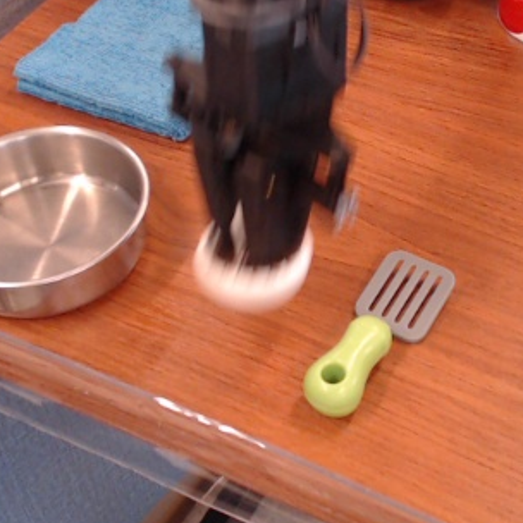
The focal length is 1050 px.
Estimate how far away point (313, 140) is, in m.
0.36
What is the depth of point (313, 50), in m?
0.38
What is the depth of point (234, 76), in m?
0.37
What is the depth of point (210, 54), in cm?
37.3
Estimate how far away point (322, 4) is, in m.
0.37
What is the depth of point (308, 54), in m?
0.37
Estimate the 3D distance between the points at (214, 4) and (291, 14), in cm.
2.9
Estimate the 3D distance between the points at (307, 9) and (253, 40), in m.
0.02
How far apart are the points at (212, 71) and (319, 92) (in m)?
0.04
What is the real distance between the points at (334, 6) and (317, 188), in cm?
6.5
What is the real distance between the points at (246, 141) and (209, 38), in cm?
4.4
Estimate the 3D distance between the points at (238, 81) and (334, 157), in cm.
4.5
